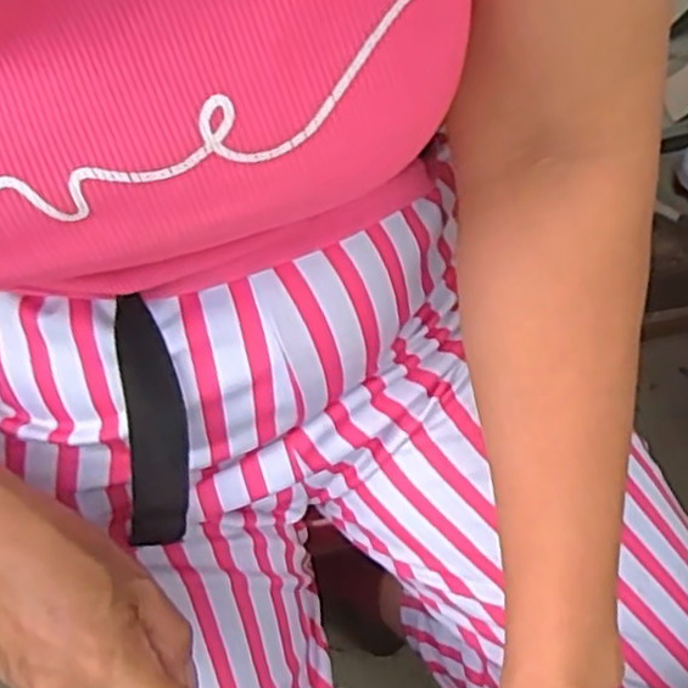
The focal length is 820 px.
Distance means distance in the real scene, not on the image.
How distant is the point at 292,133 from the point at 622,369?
0.519ft

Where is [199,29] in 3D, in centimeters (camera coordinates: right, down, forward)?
(-3.3, -6.9, 21.0)

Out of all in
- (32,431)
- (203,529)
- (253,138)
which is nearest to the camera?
(253,138)

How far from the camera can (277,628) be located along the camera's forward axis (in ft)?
1.38

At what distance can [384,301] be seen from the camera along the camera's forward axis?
35.7 cm

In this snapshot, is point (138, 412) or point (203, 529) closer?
point (138, 412)

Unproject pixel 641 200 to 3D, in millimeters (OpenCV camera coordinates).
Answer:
(103, -47, 298)

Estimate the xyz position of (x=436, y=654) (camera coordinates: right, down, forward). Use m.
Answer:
(0.064, 0.216, 0.538)

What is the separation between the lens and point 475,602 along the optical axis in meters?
0.43

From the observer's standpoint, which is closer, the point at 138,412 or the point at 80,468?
the point at 138,412

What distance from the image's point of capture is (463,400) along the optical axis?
1.359 ft

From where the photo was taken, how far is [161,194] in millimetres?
233

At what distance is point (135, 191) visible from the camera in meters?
0.23

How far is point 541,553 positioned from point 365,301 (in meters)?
0.12

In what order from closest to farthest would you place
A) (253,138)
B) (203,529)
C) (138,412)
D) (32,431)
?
(253,138), (138,412), (32,431), (203,529)

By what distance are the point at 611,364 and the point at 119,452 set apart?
210 millimetres

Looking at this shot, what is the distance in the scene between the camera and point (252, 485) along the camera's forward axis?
1.246 ft

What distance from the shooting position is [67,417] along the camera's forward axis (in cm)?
34.5

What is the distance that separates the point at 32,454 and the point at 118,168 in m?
0.17

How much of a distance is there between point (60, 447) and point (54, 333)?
0.06 metres

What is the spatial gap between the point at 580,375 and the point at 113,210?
0.565 feet

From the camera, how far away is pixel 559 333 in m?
0.31

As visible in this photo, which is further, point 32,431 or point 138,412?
point 32,431
